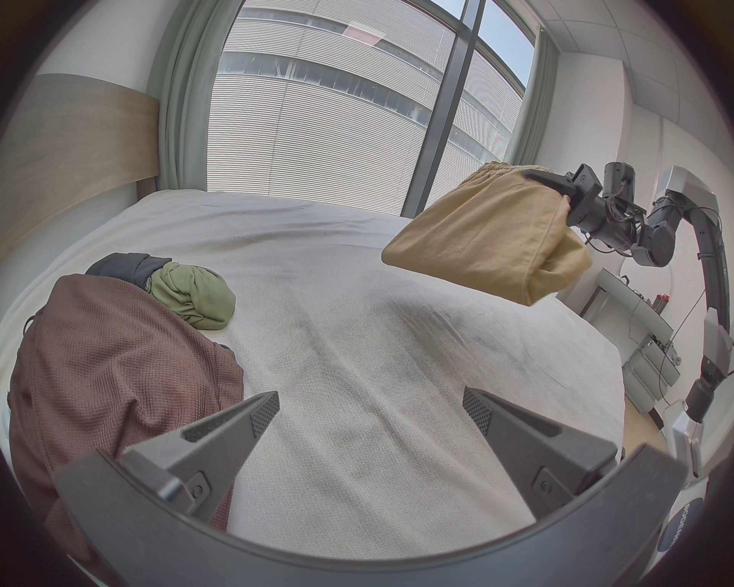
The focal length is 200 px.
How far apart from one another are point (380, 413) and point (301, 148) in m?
1.27

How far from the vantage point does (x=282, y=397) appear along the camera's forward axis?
6.65 inches

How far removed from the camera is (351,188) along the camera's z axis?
121.1 centimetres

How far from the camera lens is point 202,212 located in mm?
484

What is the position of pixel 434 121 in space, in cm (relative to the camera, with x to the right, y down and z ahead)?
(47.8, -122.5, 108.2)

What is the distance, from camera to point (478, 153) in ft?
4.16

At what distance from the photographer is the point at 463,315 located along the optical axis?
0.38 m

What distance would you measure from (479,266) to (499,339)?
0.26 m

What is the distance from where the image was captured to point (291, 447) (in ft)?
0.44

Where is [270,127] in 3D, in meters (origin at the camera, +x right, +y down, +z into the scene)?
(-0.514, -0.893, 0.794)

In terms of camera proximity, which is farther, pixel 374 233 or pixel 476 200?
pixel 374 233

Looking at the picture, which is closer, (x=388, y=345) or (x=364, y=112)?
(x=388, y=345)

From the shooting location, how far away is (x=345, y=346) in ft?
0.81

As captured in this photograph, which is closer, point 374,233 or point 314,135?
point 374,233

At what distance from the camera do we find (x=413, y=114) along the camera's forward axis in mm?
1038

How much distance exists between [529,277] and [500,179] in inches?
6.15

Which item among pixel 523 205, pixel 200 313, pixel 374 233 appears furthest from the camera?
pixel 374 233

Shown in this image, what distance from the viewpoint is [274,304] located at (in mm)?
271

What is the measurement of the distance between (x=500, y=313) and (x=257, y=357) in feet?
1.66

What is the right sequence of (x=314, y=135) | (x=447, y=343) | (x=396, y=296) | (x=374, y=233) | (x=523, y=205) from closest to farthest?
(x=523, y=205)
(x=447, y=343)
(x=396, y=296)
(x=374, y=233)
(x=314, y=135)

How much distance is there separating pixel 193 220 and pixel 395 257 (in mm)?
565

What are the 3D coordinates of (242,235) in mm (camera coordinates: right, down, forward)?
(-290, -138, 408)

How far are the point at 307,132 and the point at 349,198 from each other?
1.608ft
